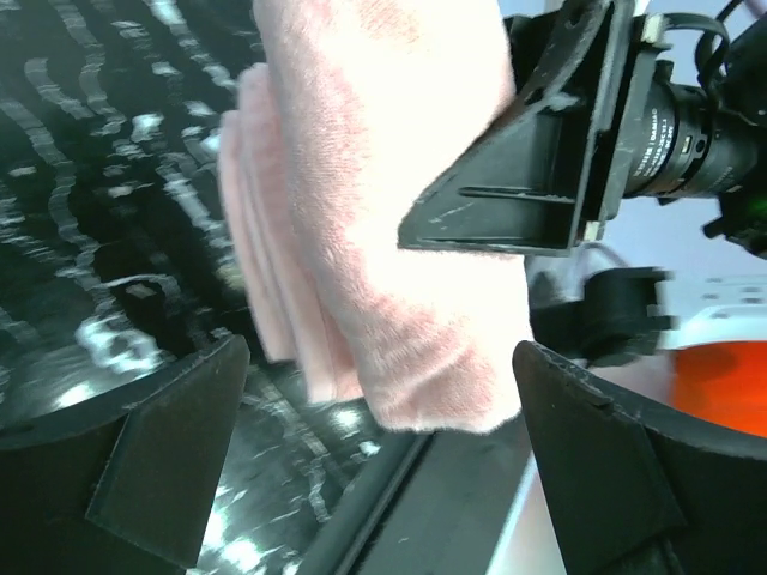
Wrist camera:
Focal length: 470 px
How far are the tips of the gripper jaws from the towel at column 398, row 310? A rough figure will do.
3 cm
